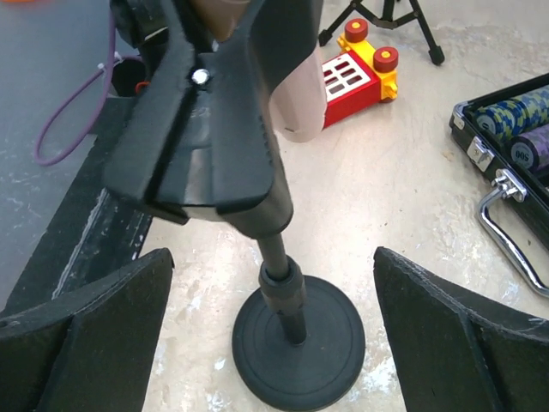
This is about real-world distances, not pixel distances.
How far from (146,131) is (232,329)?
0.881 feet

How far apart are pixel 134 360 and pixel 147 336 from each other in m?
0.011

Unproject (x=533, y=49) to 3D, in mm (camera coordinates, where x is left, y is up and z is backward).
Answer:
(-328, 199, -470)

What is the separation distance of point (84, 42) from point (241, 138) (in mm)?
627

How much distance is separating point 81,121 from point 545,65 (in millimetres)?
587

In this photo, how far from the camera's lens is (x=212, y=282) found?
35.0cm

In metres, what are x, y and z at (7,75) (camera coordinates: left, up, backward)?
(0.403, 0.197, -0.558)

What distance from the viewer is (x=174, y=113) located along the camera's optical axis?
8.7 centimetres

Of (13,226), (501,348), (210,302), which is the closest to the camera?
(501,348)

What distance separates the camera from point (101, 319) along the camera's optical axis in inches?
3.55

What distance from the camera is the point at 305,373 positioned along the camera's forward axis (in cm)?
29.0

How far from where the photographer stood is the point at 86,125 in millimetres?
478

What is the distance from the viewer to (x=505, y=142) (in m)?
0.366

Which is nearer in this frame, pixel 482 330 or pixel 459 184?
pixel 482 330

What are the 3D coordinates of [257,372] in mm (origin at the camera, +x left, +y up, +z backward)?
(13, -132, -293)

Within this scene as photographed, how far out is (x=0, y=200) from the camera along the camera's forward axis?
42.6cm

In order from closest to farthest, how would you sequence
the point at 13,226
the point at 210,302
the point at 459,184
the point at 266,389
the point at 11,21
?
the point at 266,389 < the point at 210,302 < the point at 459,184 < the point at 13,226 < the point at 11,21

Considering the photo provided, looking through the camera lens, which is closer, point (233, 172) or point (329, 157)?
point (233, 172)

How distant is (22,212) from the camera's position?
16.25 inches

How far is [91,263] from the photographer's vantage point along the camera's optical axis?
14.57 inches

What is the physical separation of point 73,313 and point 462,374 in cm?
8.9

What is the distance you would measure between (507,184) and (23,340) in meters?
0.371

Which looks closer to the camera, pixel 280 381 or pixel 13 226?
pixel 280 381
